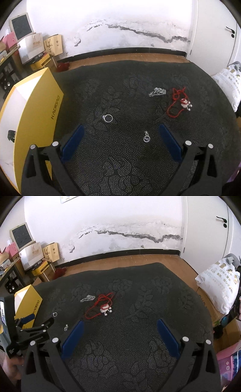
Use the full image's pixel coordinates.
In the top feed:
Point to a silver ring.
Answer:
(108, 118)

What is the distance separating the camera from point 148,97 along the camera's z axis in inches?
9.26

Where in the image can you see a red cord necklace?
(175, 103)

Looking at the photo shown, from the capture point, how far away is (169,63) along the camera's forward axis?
355mm

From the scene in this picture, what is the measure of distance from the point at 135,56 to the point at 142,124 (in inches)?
53.35

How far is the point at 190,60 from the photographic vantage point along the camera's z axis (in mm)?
1269

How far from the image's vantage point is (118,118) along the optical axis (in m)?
0.203

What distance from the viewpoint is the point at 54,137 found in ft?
0.553

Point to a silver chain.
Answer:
(157, 92)

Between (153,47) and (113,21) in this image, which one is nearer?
(113,21)

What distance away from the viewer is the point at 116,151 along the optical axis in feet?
0.510

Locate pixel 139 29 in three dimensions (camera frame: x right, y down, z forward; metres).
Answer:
(0.288, -1.046, 1.112)

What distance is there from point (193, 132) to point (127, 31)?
4.799 feet

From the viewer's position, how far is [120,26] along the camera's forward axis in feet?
3.529

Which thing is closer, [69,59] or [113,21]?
[113,21]

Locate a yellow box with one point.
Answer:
[39,114]

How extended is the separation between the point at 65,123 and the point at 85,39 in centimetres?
142.9

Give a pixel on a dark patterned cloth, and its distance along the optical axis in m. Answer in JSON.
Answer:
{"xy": [120, 165], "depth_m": 0.136}

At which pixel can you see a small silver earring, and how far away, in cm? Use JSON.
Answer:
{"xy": [146, 137], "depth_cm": 17.0}

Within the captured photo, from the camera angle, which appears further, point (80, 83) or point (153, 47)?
point (153, 47)

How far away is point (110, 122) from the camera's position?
197mm

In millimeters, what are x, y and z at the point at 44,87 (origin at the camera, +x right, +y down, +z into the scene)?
(-178, -25, 163)

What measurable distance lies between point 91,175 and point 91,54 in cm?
158.1
